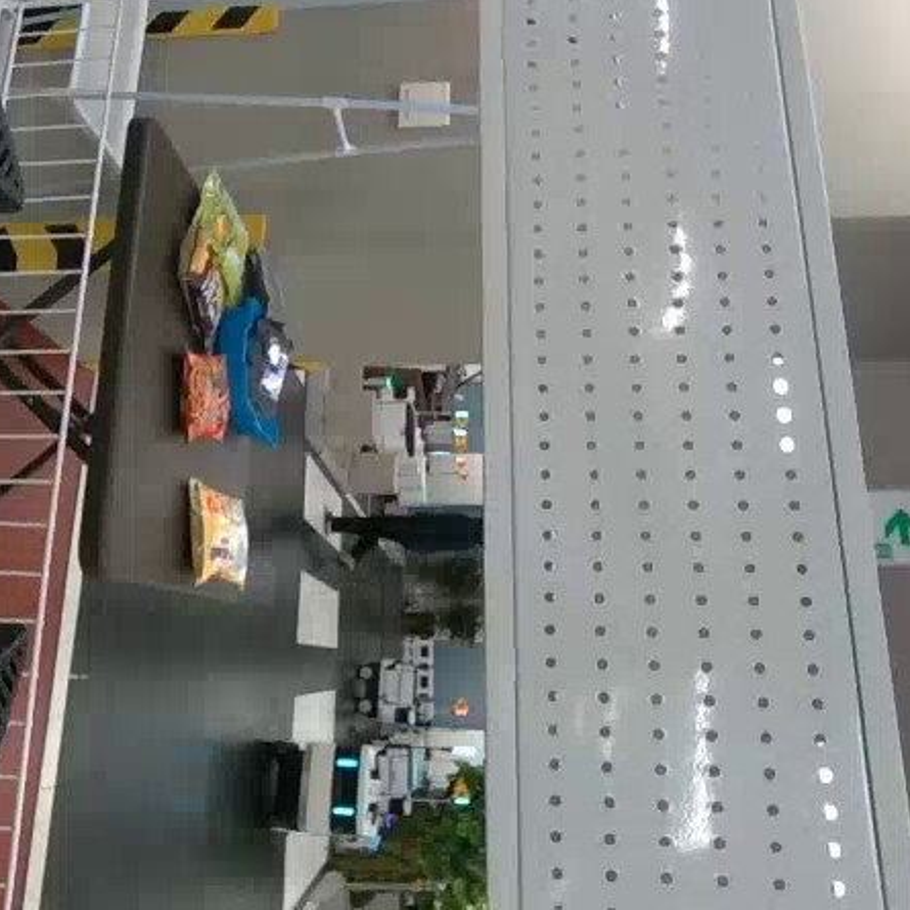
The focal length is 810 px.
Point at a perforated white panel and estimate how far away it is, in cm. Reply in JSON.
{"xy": [663, 442], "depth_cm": 42.4}
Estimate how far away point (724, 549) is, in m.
0.41
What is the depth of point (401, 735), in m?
8.33
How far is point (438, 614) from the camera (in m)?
8.77
